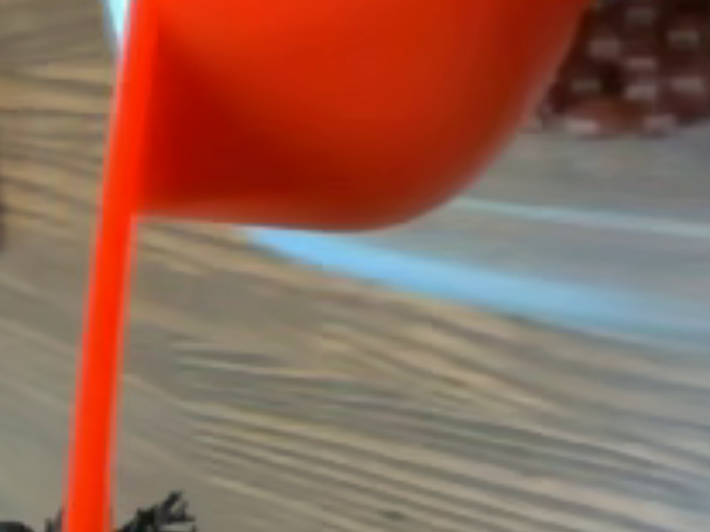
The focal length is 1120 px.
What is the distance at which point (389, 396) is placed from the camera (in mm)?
252

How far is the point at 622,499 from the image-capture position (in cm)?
22.0

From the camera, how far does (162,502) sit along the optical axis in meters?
0.325

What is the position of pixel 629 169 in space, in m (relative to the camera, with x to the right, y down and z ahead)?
(0.035, -0.013, 0.161)

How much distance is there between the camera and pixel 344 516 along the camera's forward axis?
10.71 inches

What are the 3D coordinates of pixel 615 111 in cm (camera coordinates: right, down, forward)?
(3.3, -2.1, 15.9)

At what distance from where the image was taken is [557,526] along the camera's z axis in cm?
23.2

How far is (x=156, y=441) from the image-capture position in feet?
1.050

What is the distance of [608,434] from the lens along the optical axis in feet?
0.716

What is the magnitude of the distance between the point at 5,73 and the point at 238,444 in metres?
0.133

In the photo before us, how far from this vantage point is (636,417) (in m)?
0.213

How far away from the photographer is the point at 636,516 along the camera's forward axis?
0.219 metres

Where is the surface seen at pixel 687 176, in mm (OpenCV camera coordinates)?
(41, -12, 156)

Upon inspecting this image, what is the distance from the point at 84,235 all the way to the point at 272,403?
0.081m
